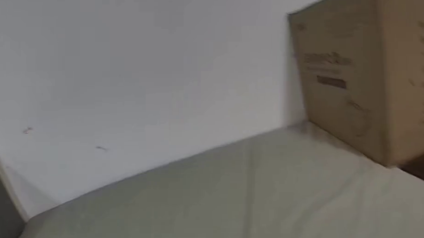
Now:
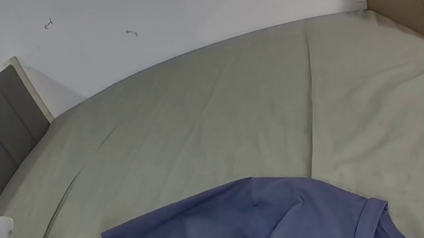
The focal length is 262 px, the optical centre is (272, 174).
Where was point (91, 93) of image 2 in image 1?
[64, 197]
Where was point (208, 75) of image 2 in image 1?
[168, 198]
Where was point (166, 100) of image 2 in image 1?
[133, 221]
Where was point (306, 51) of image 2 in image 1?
[249, 176]
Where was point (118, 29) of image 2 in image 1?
[90, 142]
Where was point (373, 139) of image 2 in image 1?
out of view
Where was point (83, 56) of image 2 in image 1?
[58, 163]
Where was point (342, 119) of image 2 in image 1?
out of view
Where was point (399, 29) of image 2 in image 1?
[330, 143]
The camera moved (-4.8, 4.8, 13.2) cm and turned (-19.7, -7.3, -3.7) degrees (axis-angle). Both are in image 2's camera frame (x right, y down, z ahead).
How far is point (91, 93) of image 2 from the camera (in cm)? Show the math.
Match in image 1: (64, 197)
Lens distortion: too large to triangulate
Depth by eye ≈ 95.3 cm
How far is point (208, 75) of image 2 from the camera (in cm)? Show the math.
Match in image 1: (168, 198)
Lens distortion: too large to triangulate
Depth by eye ≈ 64.1 cm
